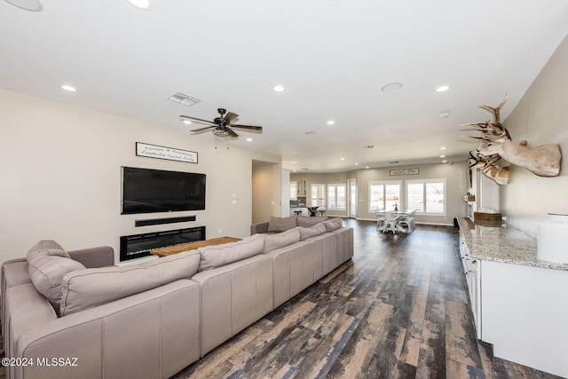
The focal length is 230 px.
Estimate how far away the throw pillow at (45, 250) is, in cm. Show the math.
Edge pixels: (26, 257), (68, 253)
Physical size: about 36.2 cm
Size in pixels = sqrt((68 - 26)^2 + (257 - 253)^2) = 42 px
Distance from the camera = focal length * physical size / size in pixels = 230 * 36.2 / 42 = 198.2 cm
